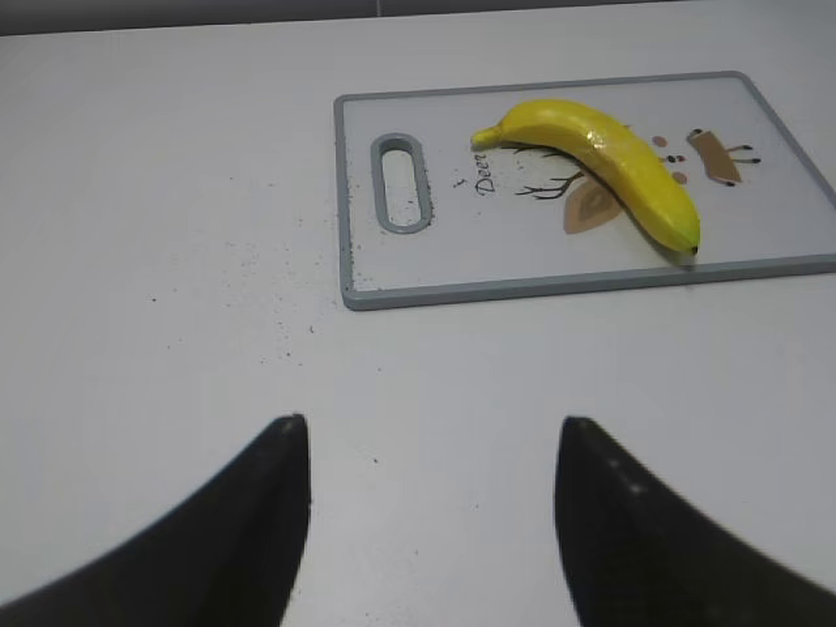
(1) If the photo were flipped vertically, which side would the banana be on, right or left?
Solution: right
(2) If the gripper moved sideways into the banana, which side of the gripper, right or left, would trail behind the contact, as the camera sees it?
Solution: left
